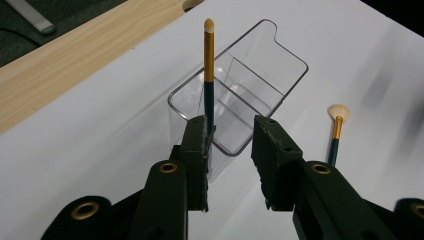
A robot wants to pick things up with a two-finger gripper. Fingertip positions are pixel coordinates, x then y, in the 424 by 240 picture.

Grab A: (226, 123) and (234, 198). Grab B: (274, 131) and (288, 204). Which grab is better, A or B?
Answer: A

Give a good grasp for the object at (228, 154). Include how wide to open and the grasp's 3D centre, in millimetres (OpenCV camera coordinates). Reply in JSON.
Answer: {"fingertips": [[219, 137], [229, 182]], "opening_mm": 36, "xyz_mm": [10, 30, 168]}

